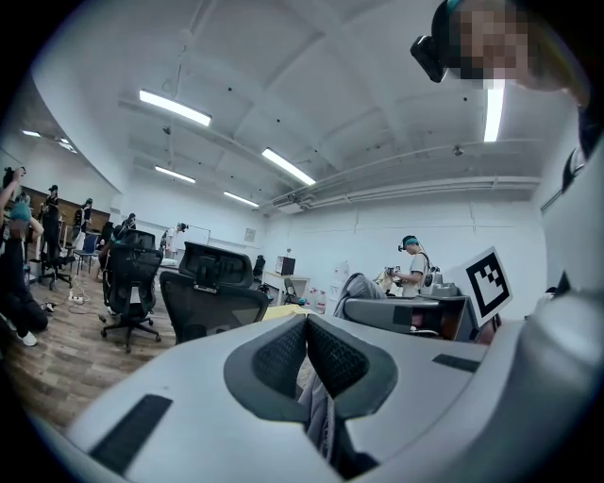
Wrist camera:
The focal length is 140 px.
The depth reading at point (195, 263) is 2ft.
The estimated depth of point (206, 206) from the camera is 15ft.
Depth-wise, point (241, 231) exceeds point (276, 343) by 18ft.
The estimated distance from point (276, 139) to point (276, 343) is 12ft.
